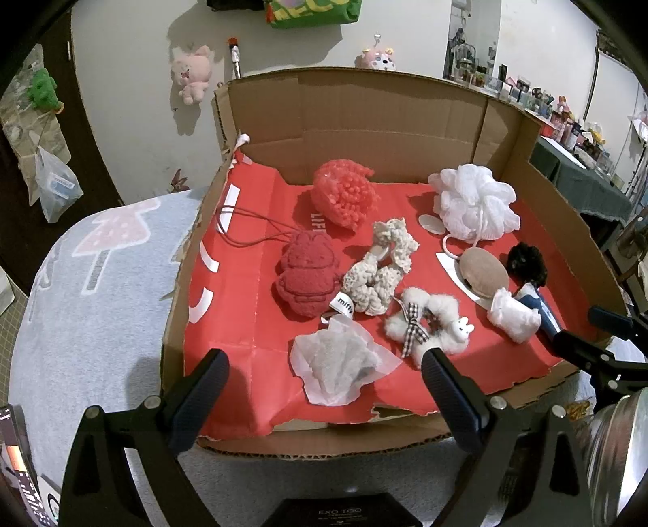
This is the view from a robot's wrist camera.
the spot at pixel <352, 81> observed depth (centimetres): 18.1
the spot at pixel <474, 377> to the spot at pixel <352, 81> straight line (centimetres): 27.4
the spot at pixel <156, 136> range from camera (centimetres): 84.5
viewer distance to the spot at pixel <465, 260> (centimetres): 19.6
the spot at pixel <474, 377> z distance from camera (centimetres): 14.3
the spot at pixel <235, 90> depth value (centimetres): 17.5
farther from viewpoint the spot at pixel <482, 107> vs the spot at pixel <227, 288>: spot at pixel <482, 107>
